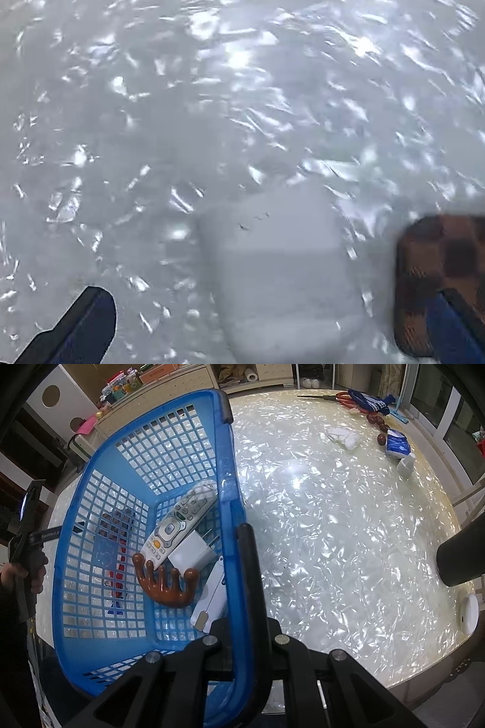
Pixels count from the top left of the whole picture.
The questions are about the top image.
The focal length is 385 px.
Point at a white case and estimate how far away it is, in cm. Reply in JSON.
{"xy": [279, 284], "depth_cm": 13.4}
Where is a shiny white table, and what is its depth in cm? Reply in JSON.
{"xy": [134, 92], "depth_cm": 18.7}
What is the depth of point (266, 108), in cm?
18.4
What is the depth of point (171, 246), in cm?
16.6
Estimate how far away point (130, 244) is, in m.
0.166
